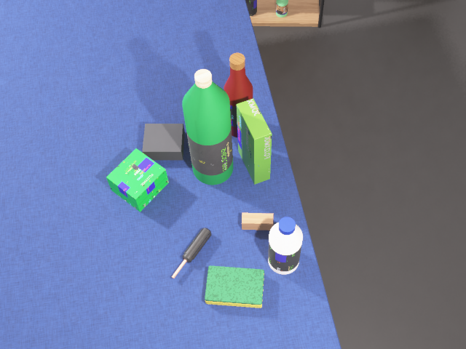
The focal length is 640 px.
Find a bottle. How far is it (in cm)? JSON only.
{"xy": [285, 246], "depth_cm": 115.9}
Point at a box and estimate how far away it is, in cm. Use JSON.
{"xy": [137, 179], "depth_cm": 131.4}
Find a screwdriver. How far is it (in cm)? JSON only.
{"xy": [194, 248], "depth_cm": 127.2}
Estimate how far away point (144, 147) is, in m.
1.378
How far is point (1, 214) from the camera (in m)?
1.347
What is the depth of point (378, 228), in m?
2.084
